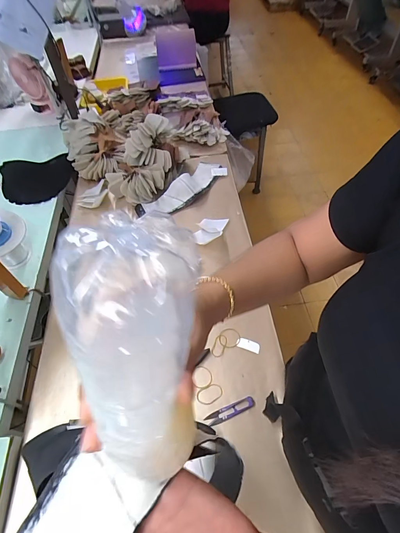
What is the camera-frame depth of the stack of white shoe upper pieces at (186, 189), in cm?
96.2
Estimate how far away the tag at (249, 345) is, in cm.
67.7
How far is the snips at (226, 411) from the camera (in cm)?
59.8
